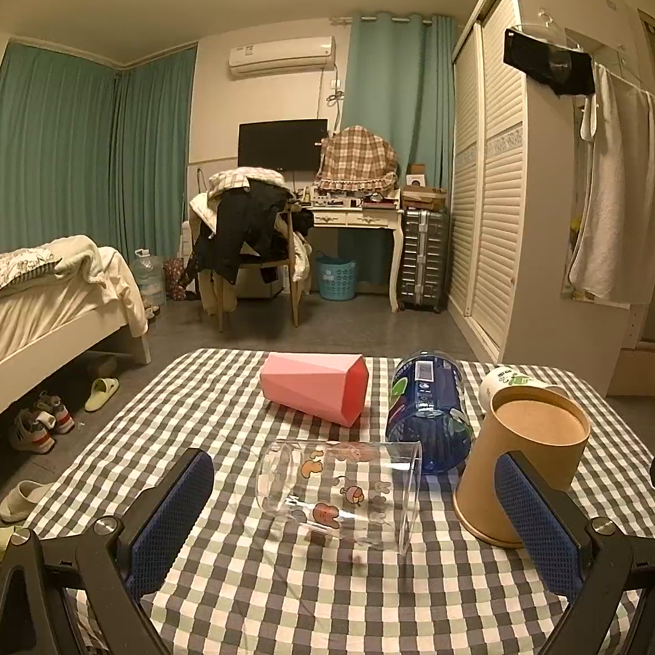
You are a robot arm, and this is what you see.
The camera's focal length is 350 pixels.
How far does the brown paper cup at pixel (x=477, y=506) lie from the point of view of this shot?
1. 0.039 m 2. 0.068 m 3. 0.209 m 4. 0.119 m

3

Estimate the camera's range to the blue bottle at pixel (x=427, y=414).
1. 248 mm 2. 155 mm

1

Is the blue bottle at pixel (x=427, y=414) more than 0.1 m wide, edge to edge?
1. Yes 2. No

2

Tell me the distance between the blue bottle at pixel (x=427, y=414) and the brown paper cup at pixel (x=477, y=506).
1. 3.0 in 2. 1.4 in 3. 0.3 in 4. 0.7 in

1

